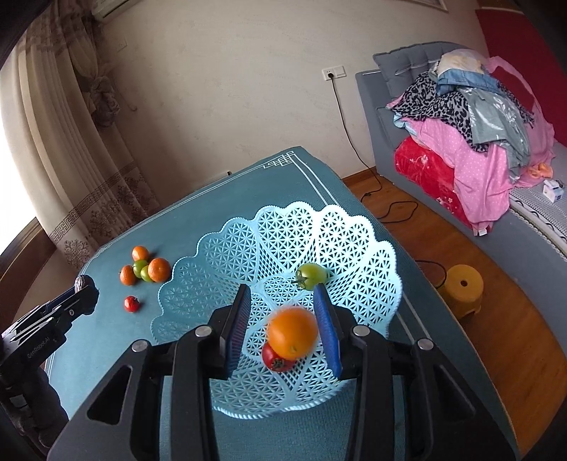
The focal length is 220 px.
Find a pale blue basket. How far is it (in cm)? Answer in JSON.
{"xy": [354, 248], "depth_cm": 20.0}
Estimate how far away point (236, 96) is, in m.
1.219
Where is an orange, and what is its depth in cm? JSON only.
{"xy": [292, 332], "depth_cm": 12.9}
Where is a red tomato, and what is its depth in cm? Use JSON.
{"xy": [274, 358], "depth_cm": 14.2}
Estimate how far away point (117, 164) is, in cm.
109.7
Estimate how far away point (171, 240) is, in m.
0.408
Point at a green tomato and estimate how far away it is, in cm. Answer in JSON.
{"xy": [310, 275], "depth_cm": 20.1}
